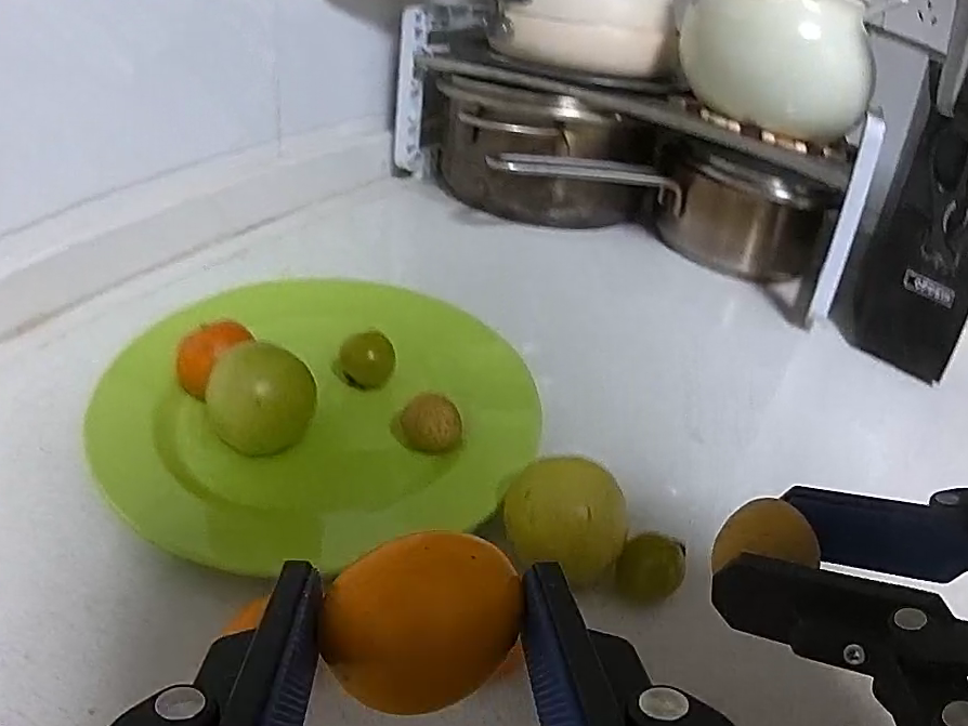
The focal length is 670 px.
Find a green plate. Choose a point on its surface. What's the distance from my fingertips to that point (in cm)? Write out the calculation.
Where the fingertips would meet: at (420, 583), depth ≈ 13.1 cm
Green plate: at (347, 488), depth ≈ 28.9 cm
Forward = object depth - fingertip depth = 28.9 - 13.1 = 15.8 cm
Right of the fingertips ≈ -3.2 cm
Down from the fingertips ≈ -0.1 cm
Total distance = sqrt(forward^2 + right^2 + down^2) = sqrt(15.8^2 + (-3.2)^2 + (-0.1)^2) = 16.1 cm
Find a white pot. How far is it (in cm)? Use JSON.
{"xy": [773, 43], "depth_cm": 35.1}
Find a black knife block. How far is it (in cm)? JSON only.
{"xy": [959, 185], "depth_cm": 31.7}
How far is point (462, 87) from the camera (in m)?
0.497
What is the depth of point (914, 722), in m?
0.077
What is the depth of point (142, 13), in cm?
35.4
